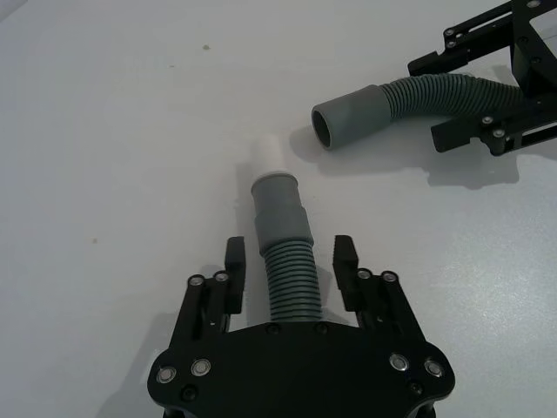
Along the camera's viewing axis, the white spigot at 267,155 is 17.0cm out.
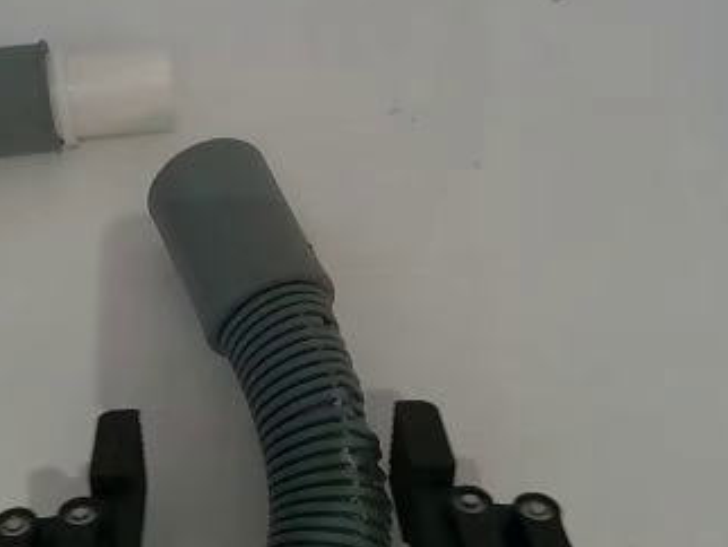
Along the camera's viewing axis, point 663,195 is 20.6cm out.
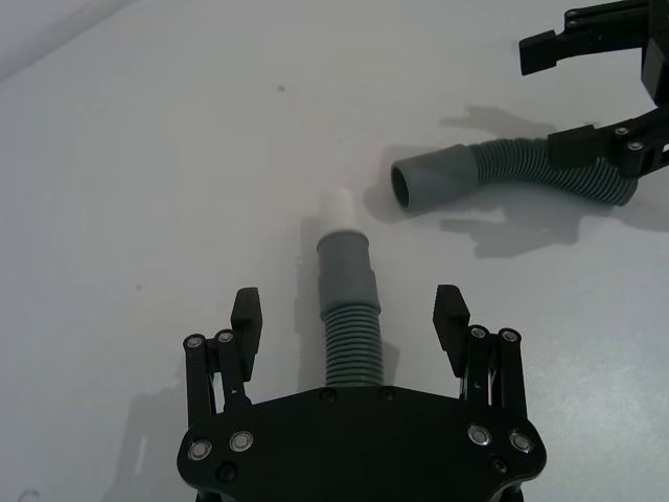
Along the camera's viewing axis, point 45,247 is 17.1cm out.
